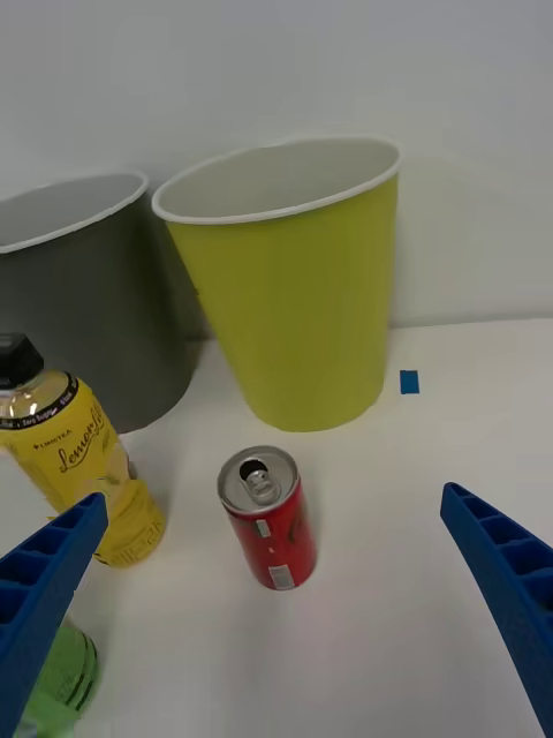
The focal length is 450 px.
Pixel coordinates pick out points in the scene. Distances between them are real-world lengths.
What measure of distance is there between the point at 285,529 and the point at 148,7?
44.2cm

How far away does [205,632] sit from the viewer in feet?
1.043

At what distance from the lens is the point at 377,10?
36.7 cm

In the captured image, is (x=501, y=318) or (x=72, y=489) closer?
(x=72, y=489)

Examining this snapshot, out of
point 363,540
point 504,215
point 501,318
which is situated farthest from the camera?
point 501,318

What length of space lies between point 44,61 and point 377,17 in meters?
0.308

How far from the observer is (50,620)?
0.104 metres

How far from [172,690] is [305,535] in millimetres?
132

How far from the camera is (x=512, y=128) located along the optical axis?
0.410m

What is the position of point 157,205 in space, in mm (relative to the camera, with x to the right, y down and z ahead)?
(-93, -130, 357)

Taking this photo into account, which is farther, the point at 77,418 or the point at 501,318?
the point at 501,318

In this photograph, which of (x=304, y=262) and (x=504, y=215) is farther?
(x=504, y=215)

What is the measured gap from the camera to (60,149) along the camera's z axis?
18.78 inches

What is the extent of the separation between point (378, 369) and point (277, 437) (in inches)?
4.78

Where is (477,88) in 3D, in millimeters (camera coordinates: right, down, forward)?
(178, -248, 393)

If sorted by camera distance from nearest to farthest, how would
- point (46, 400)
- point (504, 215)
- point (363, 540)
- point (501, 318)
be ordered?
point (46, 400), point (363, 540), point (504, 215), point (501, 318)

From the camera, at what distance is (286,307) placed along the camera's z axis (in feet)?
1.158

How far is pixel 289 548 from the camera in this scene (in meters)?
0.297

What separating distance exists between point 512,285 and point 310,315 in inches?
11.43

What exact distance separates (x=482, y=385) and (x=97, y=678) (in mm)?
414

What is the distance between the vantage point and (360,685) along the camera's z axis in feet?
0.908

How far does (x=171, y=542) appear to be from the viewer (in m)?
0.381

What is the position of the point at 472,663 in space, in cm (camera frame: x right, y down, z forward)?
(12.2, 18.1, 27.5)
